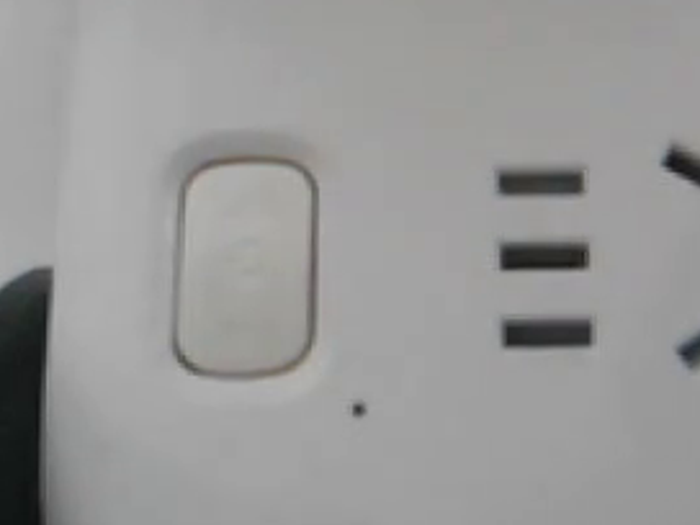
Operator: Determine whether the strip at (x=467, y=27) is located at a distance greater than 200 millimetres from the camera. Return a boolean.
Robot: false
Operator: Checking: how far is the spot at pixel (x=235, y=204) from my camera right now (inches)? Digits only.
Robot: 4.1
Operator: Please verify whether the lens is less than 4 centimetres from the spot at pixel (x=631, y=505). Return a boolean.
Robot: false
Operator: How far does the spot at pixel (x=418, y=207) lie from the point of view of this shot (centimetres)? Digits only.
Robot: 10.2
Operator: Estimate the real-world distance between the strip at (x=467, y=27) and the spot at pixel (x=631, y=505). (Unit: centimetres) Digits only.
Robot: 4.0
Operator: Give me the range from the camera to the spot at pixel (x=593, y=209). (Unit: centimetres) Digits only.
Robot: 10.1
